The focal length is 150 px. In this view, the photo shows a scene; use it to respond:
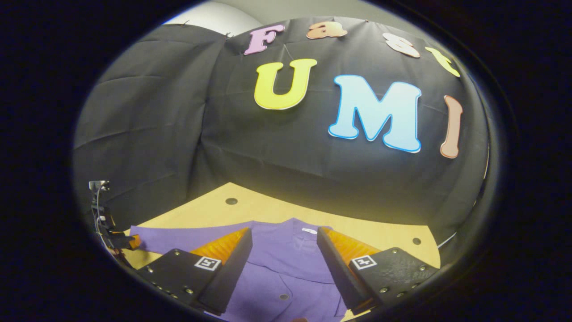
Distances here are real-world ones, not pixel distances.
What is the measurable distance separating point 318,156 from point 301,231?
1.067 feet

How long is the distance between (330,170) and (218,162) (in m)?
0.670

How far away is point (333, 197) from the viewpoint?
1.841ft

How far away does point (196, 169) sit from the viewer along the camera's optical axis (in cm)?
91.5

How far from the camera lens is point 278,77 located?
579mm

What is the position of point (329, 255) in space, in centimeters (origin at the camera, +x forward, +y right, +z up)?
(9.7, 3.7, -8.9)

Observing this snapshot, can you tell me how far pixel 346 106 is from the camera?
0.464 m

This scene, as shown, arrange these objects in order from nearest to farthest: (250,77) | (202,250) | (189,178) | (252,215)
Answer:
1. (202,250)
2. (252,215)
3. (250,77)
4. (189,178)

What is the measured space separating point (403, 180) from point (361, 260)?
0.523 meters

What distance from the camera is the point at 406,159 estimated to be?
0.389 metres

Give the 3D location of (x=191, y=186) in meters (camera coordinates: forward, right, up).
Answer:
(0.951, -0.759, -0.195)

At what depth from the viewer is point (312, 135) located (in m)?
0.557

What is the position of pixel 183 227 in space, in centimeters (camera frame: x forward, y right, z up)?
(35.7, -36.0, -24.9)

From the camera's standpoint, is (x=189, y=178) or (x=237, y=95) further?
(x=189, y=178)

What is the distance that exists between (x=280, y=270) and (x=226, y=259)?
12.84 inches

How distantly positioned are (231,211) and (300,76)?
710 millimetres

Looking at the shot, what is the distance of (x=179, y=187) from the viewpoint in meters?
0.844

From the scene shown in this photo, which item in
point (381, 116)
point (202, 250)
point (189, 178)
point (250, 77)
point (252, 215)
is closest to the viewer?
point (202, 250)

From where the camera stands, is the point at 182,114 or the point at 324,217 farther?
the point at 182,114

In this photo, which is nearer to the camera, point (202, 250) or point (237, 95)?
point (202, 250)

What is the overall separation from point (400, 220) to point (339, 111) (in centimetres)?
58.8

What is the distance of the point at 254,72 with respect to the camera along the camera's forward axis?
63.1cm

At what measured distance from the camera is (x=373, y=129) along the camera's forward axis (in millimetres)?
427
